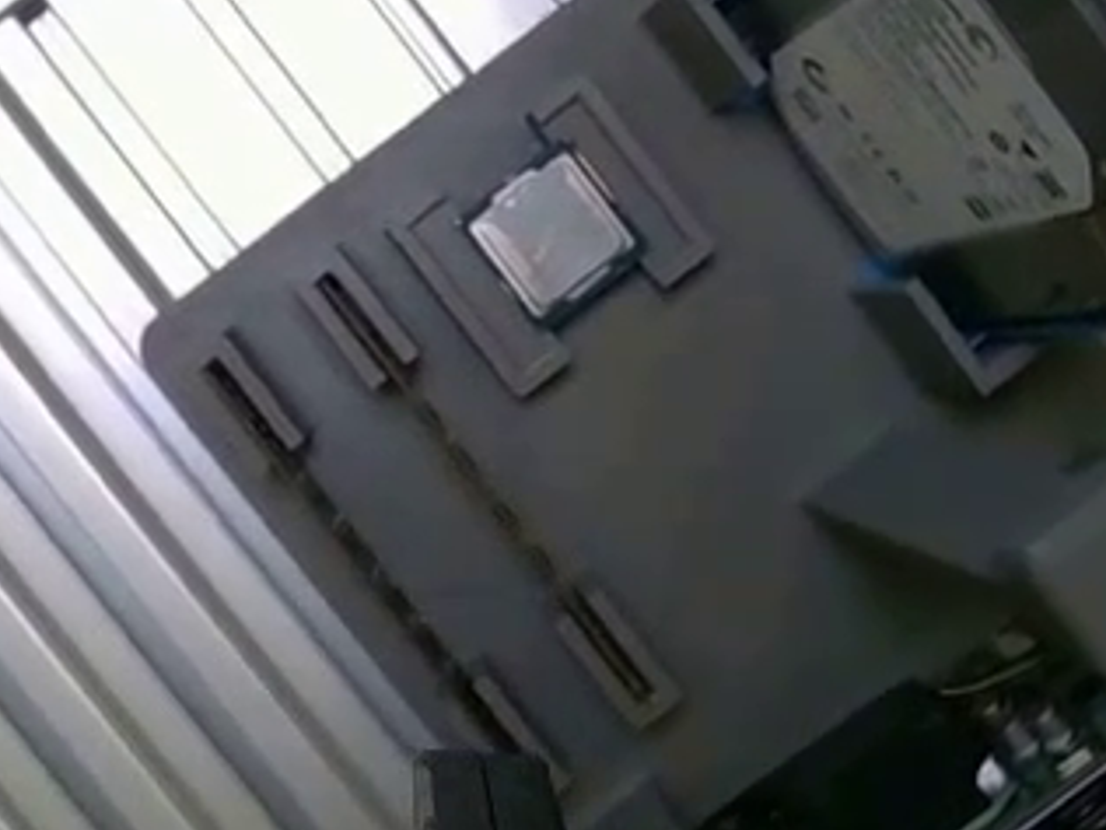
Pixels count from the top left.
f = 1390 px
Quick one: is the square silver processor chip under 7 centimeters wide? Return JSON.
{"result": true}

